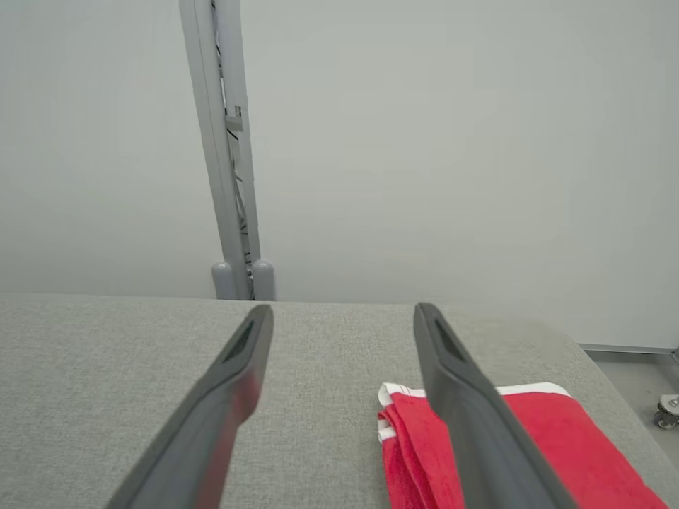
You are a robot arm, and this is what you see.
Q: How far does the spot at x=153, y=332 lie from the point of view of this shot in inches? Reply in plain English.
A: 12.2 inches.
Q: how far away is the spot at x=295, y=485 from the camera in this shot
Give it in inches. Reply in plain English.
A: Close to 7.9 inches.
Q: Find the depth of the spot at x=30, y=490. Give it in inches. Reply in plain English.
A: The depth is 7.2 inches.
